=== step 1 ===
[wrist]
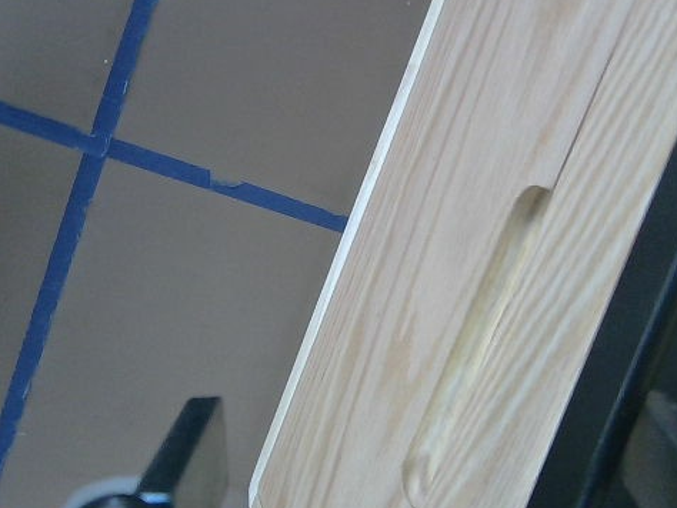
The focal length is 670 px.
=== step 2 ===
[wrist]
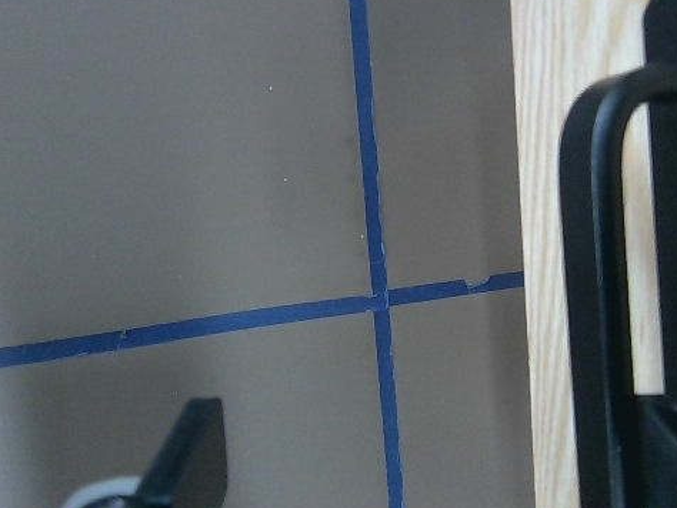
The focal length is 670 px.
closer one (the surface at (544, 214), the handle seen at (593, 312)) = handle seen at (593, 312)
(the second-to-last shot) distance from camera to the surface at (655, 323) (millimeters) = 123
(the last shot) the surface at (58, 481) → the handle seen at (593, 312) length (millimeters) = 309
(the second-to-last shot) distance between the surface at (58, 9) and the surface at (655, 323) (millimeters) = 285
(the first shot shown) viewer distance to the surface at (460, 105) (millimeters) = 291
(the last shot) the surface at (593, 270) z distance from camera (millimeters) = 135
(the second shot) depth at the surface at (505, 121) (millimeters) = 392
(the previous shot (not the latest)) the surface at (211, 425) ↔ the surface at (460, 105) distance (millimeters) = 201
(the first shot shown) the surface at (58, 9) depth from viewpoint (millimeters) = 304
